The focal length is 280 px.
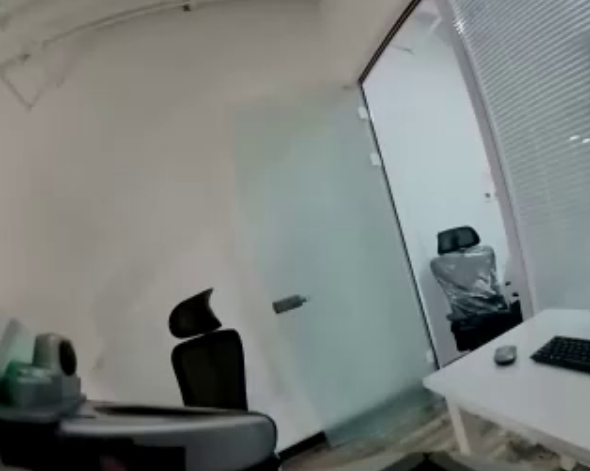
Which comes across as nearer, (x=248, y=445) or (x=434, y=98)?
(x=248, y=445)

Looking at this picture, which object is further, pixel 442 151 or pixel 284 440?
pixel 442 151

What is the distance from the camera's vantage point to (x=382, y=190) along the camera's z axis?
1855 mm

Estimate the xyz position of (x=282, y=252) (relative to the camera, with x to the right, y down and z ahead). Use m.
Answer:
(-0.074, 0.100, 1.813)

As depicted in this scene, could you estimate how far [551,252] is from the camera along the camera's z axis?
715mm

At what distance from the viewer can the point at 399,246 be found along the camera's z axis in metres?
1.787

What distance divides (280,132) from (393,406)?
1.964 m

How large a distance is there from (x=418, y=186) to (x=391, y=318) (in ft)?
3.777

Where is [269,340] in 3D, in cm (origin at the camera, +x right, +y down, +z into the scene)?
(-18.0, 62.2, 173.5)

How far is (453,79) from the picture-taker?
2.551 meters

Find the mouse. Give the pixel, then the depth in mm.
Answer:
[506,357], 507 mm

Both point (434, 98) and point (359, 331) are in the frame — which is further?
point (434, 98)

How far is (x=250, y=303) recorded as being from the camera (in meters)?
1.778

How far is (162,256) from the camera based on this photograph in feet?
6.107

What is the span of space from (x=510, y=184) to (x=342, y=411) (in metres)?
1.654

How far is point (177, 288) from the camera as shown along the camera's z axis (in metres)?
1.822

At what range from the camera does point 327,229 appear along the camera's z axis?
5.977 feet

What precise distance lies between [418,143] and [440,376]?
219.5 centimetres
